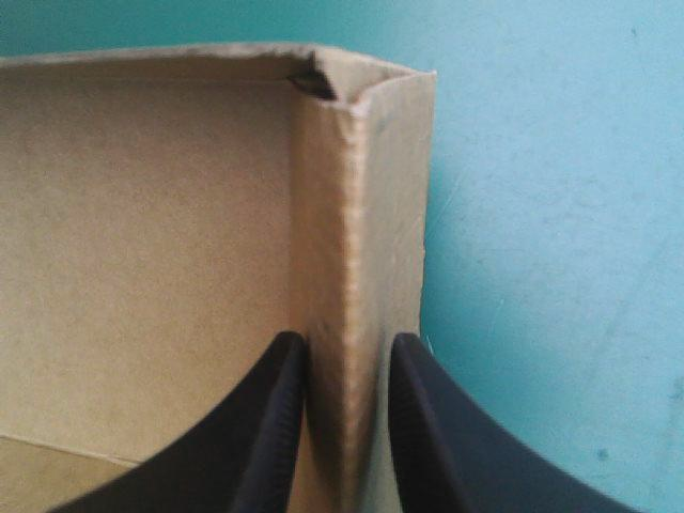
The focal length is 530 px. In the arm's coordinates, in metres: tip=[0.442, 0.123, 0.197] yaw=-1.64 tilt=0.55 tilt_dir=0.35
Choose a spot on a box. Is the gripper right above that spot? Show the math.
Box: at (205, 200)
Spot straight below the gripper: (404, 341)
Offset right in the image ~ -0.068 m
Offset up in the image ~ 0.052 m
Image right, in the arm's axes = (cos(yaw), sin(yaw)) = (cos(-1.64), sin(-1.64)) = (-0.069, -0.998)
Image up, in the arm's axes = (-sin(yaw), cos(yaw)) = (0.998, -0.069)
Move = offset right * image right + offset up * image up = -0.068 * (-0.069, -0.998) + 0.052 * (0.998, -0.069) = (0.057, 0.064) m
New position = tip + move = (0.442, 0.123) + (0.057, 0.064) = (0.499, 0.187) m
Length of the move = sqrt(0.057**2 + 0.064**2) = 0.086 m
Lined up (within 0.02 m)? 0.086 >= 0.02, so no
